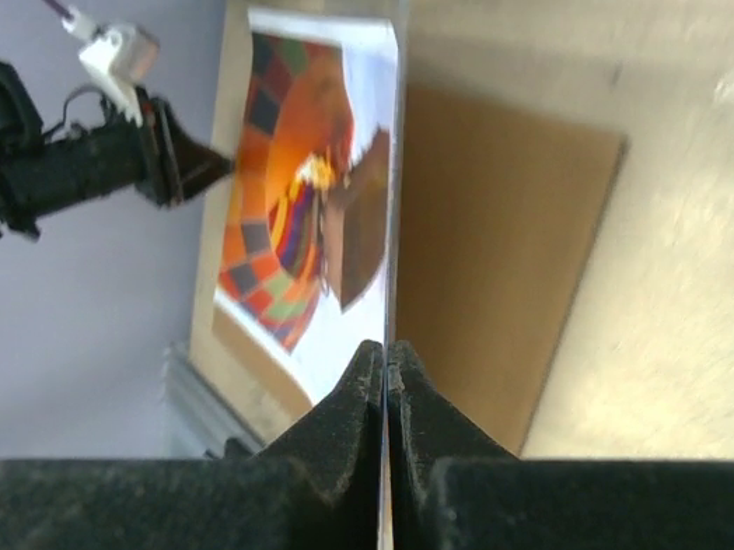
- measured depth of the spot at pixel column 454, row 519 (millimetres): 32
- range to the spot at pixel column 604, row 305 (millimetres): 308
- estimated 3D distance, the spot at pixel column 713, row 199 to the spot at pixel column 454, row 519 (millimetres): 283
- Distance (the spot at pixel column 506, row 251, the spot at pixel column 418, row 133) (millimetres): 111
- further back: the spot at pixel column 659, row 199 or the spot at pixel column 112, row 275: spot at pixel column 112, row 275
